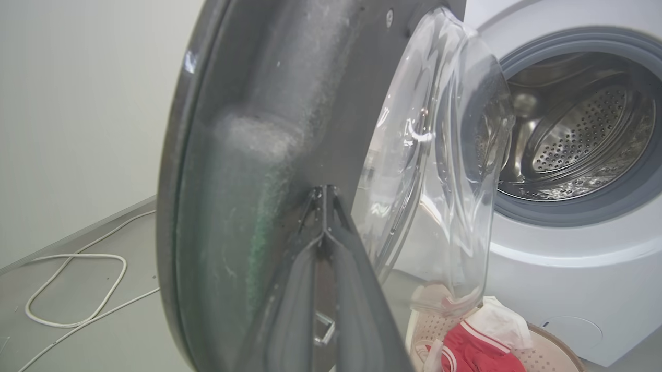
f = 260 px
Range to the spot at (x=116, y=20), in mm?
Roughly 623 mm from the viewpoint.
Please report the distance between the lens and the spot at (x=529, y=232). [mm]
Close to 518 mm.
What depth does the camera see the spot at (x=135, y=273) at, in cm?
Approximately 73.6 cm.
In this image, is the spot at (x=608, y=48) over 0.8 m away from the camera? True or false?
False
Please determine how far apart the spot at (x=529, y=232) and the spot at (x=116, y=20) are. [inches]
approx 43.0 in
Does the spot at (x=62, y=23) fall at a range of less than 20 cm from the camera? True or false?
False
